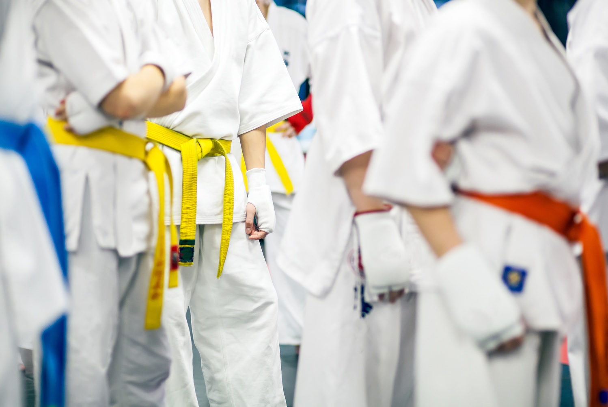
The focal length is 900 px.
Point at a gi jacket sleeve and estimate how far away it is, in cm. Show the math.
Pixel: (430, 116)
Edges: (393, 201), (465, 29)
Size in pixels = √((465 − 393)² + (201 − 29)²) = 186 px
Physical size ≈ 30.7 cm
Depth = focal length × physical size ÷ size in pixels = 900 × 30.7 ÷ 186 = 148.5 cm
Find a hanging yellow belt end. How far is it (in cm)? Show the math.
Pixel: (174, 259)
Edges: (172, 221), (174, 288)
Size in pixels = √((174 − 172)² + (288 − 221)²) = 67 px
Physical size ≈ 14.8 cm
Depth = focal length × physical size ÷ size in pixels = 900 × 14.8 ÷ 67 = 198.8 cm
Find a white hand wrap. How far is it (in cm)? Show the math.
Pixel: (478, 297)
Edges: (449, 252), (505, 341)
Size in pixels = √((505 − 449)² + (341 − 252)²) = 105 px
Physical size ≈ 16.9 cm
Depth = focal length × physical size ÷ size in pixels = 900 × 16.9 ÷ 105 = 144.9 cm
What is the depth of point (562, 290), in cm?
154.6
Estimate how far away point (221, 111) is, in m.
2.312
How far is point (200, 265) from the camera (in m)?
2.338
